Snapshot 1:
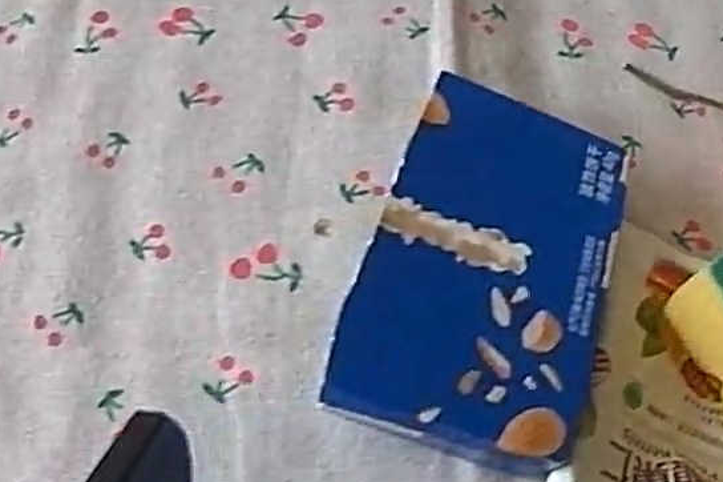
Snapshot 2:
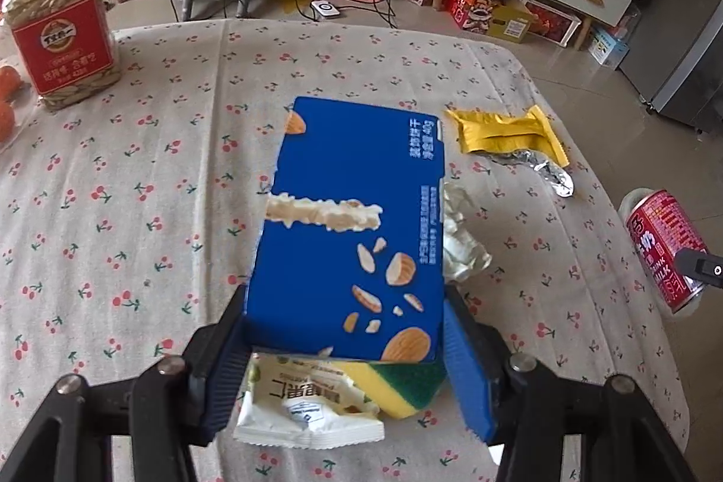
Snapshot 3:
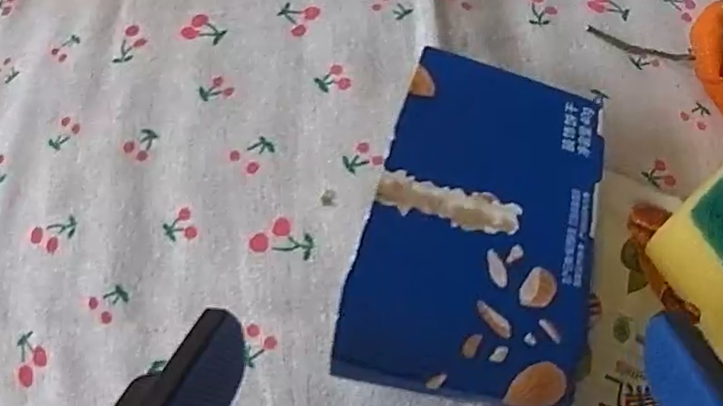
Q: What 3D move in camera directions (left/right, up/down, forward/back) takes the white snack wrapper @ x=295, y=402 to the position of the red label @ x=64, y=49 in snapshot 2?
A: 21.0 cm to the left, 23.7 cm up and 4.7 cm forward
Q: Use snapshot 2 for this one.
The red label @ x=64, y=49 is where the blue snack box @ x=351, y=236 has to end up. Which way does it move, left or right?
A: Left
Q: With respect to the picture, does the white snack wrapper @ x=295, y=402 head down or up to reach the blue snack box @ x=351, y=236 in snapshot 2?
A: Up
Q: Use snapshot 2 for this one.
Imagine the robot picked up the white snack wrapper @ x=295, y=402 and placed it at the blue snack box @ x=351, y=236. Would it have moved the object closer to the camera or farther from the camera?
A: Closer
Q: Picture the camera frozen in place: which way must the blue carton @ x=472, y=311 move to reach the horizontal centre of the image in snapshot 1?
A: Left
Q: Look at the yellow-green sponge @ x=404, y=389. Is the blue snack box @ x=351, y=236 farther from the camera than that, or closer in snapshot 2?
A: Closer
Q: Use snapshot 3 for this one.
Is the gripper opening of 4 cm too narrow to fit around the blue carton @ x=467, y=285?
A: Yes
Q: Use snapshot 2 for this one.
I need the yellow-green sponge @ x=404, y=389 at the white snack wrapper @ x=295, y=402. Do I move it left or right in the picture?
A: Left
